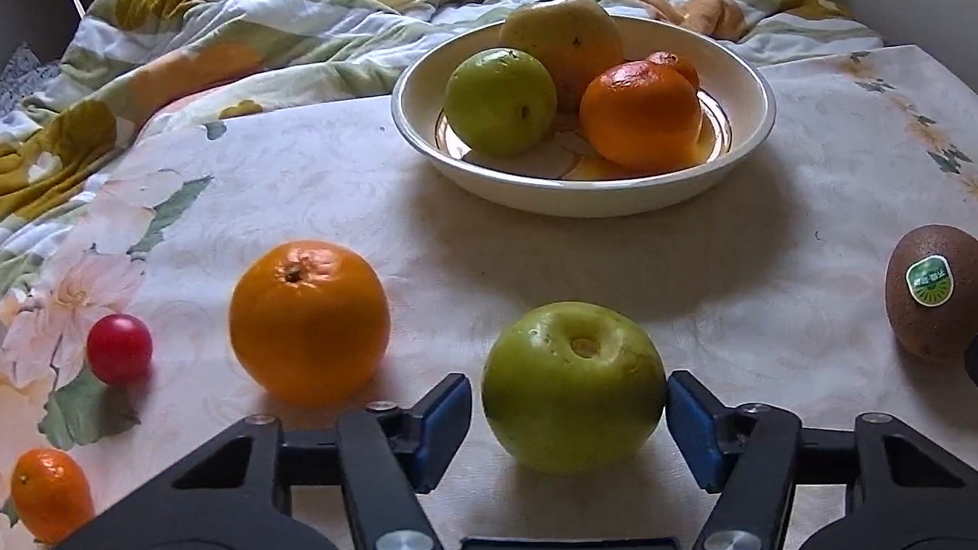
How wide is the loose green apple, so I know how far to open the claw? 4.6 centimeters.
How far into the scene is the red cherry tomato, counting from the camera? 16.2 centimeters.
Is the loose green apple nearer to the camera than the rumpled quilt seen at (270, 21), or the other way round? The loose green apple.
